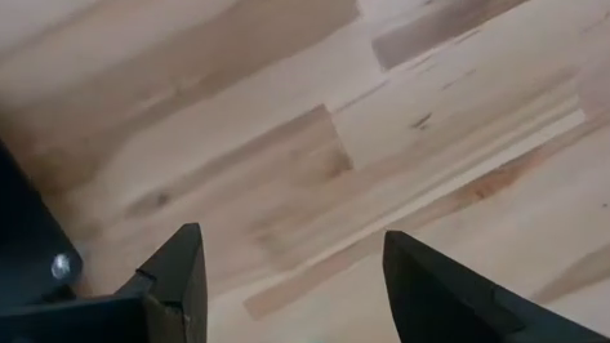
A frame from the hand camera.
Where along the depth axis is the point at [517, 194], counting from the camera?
About 28.1 cm from the camera.
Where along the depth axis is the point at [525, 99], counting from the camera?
About 26.8 cm from the camera.
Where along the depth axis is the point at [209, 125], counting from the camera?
About 23.4 cm from the camera.
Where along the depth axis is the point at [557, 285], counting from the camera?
About 30.5 cm from the camera.
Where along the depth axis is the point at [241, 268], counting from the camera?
About 25.6 cm from the camera.
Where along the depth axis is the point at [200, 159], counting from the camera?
About 23.7 cm from the camera.
